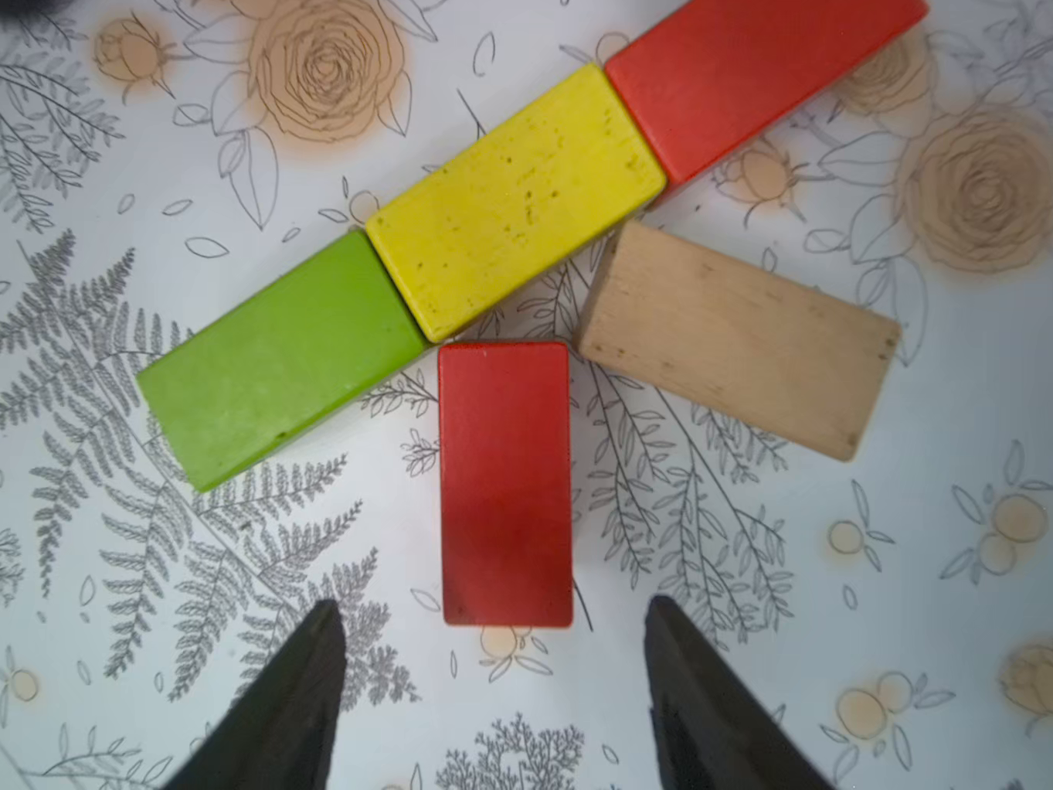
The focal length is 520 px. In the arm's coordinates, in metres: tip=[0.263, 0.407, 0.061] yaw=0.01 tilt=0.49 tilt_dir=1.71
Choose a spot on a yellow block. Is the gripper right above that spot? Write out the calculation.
Yellow block: at (534, 192)
Spot straight below the gripper: (496, 577)
Gap right in the picture ≈ 0.008 m
Gap up in the picture ≈ 0.078 m
Picture right, in the arm's axes = (cos(yaw), sin(yaw)) = (cos(0.01), sin(0.01)) = (1.000, 0.010)
Picture up, in the arm's axes = (-sin(yaw), cos(yaw)) = (-0.010, 1.000)
Move = gap right * picture right + gap up * picture up = 0.008 * (1.000, 0.010) + 0.078 * (-0.010, 1.000) = (0.007, 0.078) m
Goal = tip + move = (0.263, 0.407) + (0.007, 0.078) = (0.270, 0.485) m
Distance to move = sqrt(0.007^2 + 0.078^2) = 0.078 m
Lined up (within 0.02 m)? 0.078 >= 0.02, so no
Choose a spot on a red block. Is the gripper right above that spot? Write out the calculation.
Red block: at (503, 382)
Spot straight below the gripper: (496, 577)
Gap right in the picture ≈ 0.001 m
Gap up in the picture ≈ 0.040 m
Picture right, in the arm's axes = (cos(yaw), sin(yaw)) = (cos(0.01), sin(0.01)) = (1.000, 0.010)
Picture up, in the arm's axes = (-sin(yaw), cos(yaw)) = (-0.010, 1.000)
Move = gap right * picture right + gap up * picture up = 0.001 * (1.000, 0.010) + 0.040 * (-0.010, 1.000) = (0.001, 0.040) m
Goal = tip + move = (0.263, 0.407) + (0.001, 0.040) = (0.264, 0.447) m
Distance to move = sqrt(0.001^2 + 0.040^2) = 0.040 m
Lined up (within 0.02 m)? 0.040 >= 0.02, so no
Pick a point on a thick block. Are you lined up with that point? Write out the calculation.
Thick block: at (322, 334)
Spot straight below the gripper: (496, 577)
Gap right in the picture ≈ -0.040 m
Gap up in the picture ≈ 0.049 m
Picture right, in the arm's axes = (cos(yaw), sin(yaw)) = (cos(0.01), sin(0.01)) = (1.000, 0.010)
Picture up, in the arm's axes = (-sin(yaw), cos(yaw)) = (-0.010, 1.000)
Move = gap right * picture right + gap up * picture up = -0.040 * (1.000, 0.010) + 0.049 * (-0.010, 1.000) = (-0.040, 0.049) m
Goal = tip + move = (0.263, 0.407) + (-0.040, 0.049) = (0.223, 0.456) m
Distance to move = sqrt((-0.040)^2 + 0.049^2) = 0.063 m
Lined up (within 0.02 m)? 0.063 >= 0.02, so no
